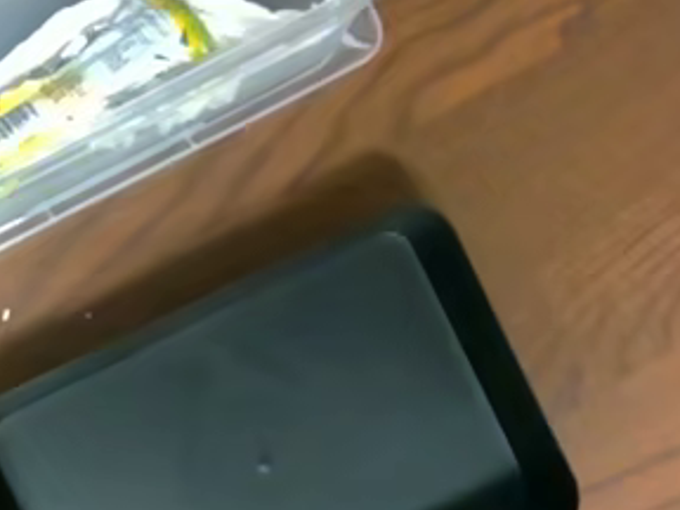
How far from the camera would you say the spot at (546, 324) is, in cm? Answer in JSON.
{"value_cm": 43.9}
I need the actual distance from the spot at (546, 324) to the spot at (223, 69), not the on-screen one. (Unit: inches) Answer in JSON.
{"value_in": 9.1}
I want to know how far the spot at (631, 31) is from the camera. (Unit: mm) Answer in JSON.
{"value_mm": 469}
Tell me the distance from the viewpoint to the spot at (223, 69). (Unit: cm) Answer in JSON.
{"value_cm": 32.3}
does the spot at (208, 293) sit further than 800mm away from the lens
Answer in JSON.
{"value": false}
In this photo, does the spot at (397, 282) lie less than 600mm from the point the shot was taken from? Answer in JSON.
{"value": true}
